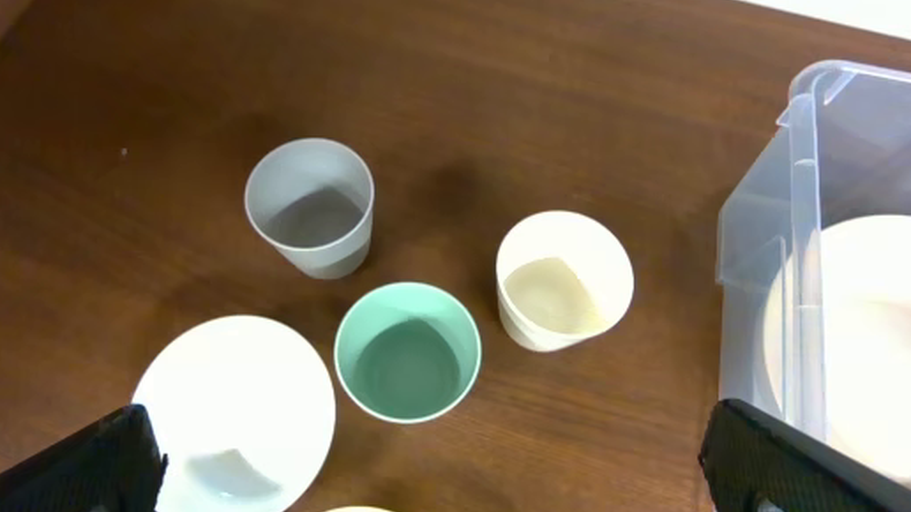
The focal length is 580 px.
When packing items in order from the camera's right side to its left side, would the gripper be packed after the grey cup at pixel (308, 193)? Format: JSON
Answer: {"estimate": "no"}
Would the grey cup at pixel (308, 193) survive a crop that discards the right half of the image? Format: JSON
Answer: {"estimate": "yes"}
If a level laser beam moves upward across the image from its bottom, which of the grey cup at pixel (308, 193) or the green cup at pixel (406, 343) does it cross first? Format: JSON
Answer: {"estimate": "the green cup"}
